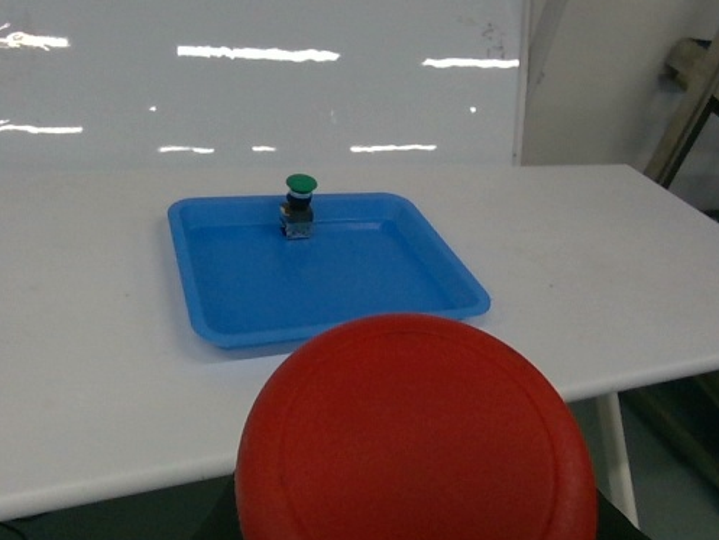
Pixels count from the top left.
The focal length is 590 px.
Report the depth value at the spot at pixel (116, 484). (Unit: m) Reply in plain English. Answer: The depth of the spot at pixel (116, 484) is 0.436 meters.
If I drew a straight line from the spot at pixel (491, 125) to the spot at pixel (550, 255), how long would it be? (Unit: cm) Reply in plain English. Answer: The real-world distance between the spot at pixel (491, 125) and the spot at pixel (550, 255) is approximately 31.5 centimeters.
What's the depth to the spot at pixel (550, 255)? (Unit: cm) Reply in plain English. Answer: From the viewpoint of this photo, the spot at pixel (550, 255) is 83.4 centimeters away.
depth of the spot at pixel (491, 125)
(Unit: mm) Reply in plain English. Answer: Along the camera's viewing axis, the spot at pixel (491, 125) is 1039 millimeters out.
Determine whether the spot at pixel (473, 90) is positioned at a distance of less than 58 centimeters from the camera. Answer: No.
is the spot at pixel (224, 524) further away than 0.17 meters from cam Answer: No.
